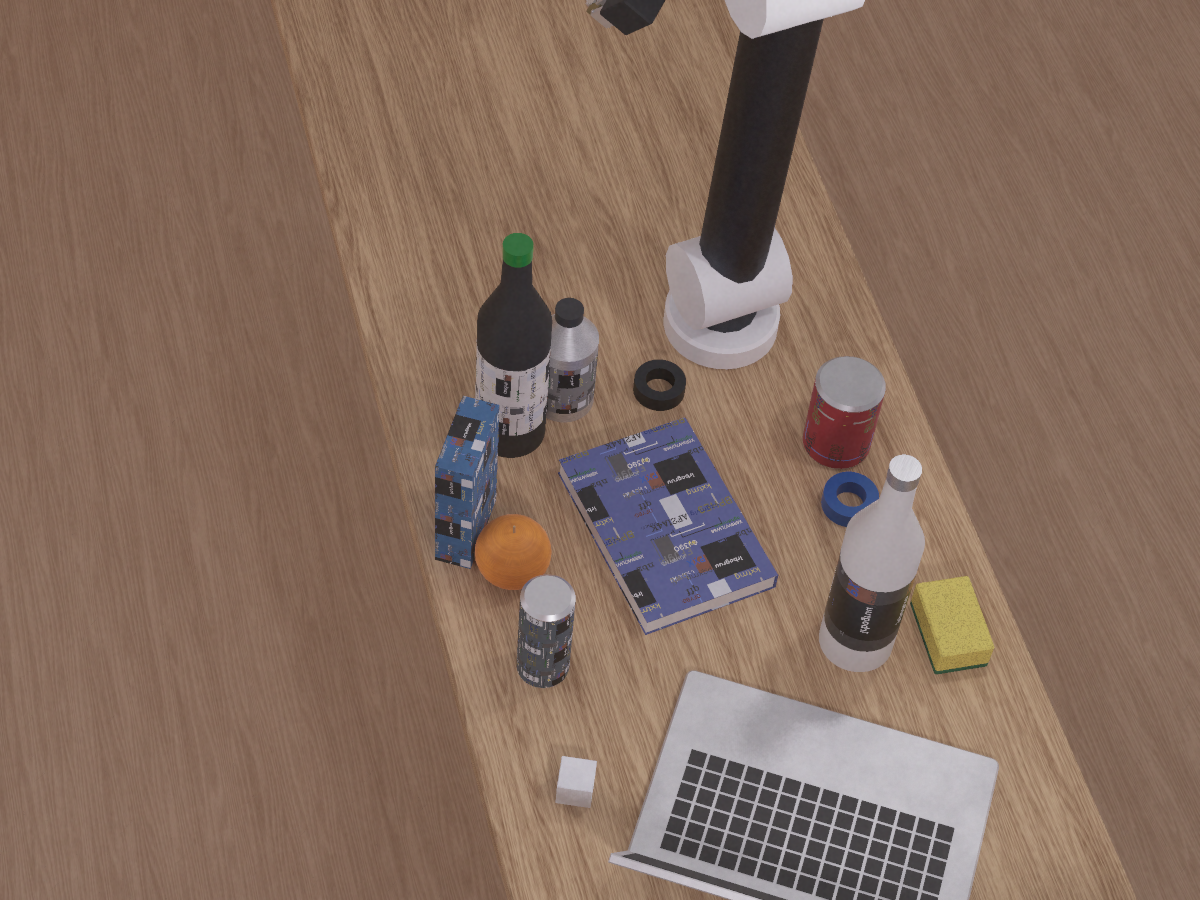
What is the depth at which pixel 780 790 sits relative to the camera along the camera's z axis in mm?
2159

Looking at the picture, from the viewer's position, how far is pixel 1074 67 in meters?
3.827

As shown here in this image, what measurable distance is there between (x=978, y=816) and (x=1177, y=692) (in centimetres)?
104.3

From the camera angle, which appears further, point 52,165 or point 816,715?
point 52,165

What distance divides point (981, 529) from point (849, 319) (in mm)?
810

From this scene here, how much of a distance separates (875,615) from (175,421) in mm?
1433

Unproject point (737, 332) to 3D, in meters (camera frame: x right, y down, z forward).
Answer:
(0.151, -0.129, 2.463)

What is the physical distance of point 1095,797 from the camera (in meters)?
2.998

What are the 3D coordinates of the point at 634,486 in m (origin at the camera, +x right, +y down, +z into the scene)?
(0.036, 0.038, 2.346)

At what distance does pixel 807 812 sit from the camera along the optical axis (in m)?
2.146

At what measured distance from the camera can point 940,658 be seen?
2235mm

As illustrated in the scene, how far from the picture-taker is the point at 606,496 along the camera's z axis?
2336 millimetres

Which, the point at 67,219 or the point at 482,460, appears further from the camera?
the point at 67,219

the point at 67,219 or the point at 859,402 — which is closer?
the point at 859,402

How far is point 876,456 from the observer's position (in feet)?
7.933

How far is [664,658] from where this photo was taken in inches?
88.69

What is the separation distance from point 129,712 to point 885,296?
1329mm

